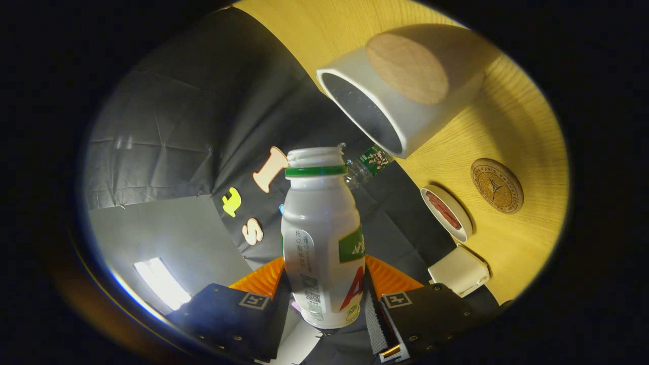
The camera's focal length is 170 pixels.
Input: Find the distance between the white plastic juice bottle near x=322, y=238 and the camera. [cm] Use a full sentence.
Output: In camera coordinates, the white plastic juice bottle near x=322, y=238 has a depth of 8.2 cm.
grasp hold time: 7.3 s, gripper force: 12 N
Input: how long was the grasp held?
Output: 7.3 s
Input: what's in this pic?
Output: A wrist-camera view of a gripper holding a white bottle, with colorful letter shapes on dark cloth to the left and a white cylindrical container and a round brown disc on a wooden surface to the right.
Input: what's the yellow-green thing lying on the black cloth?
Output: A letter-shaped piece
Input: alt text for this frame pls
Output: A gripper with orange fingers holds a white bottle above a black cloth and a wooden surface.
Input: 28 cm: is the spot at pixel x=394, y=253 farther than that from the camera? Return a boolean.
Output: true
